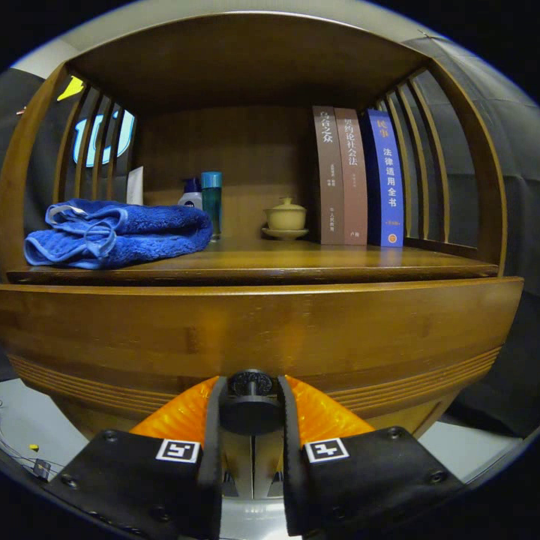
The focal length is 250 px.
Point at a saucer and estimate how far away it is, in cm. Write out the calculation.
Pixel: (287, 235)
Endpoints: (265, 233), (304, 234)
Size in pixels = sqrt((304 - 265)^2 + (234 - 233)^2) = 39 px
Real size: about 6.5 cm
Depth = focal length * real size / size in pixels = 250 * 6.5 / 39 = 41.7 cm
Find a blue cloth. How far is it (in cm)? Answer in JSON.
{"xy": [127, 242], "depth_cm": 17.2}
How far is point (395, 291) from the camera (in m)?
0.127
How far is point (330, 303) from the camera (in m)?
0.128
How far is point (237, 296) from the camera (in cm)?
12.8
